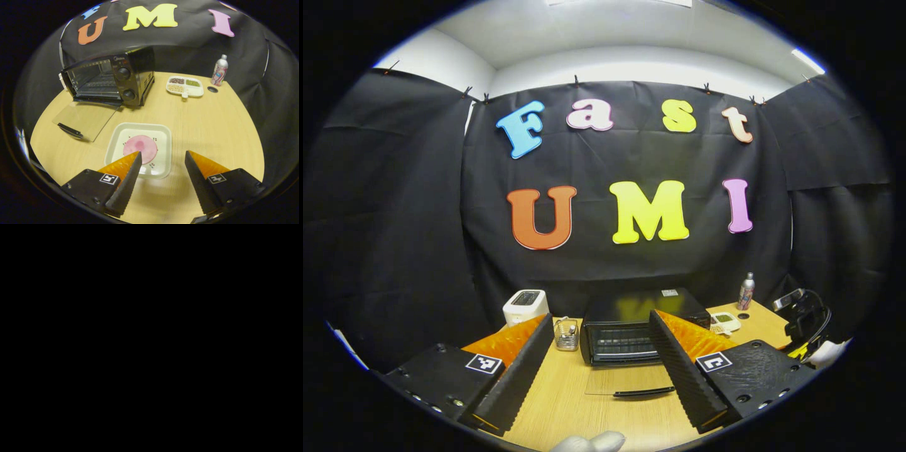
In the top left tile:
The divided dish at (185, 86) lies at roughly 38.1 centimetres from the camera.
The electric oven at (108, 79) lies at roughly 39.9 centimetres from the camera.
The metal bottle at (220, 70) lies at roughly 34.1 centimetres from the camera.
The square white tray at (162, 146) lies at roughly 22.0 centimetres from the camera.
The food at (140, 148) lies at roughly 21.9 centimetres from the camera.
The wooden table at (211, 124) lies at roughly 24.7 centimetres from the camera.
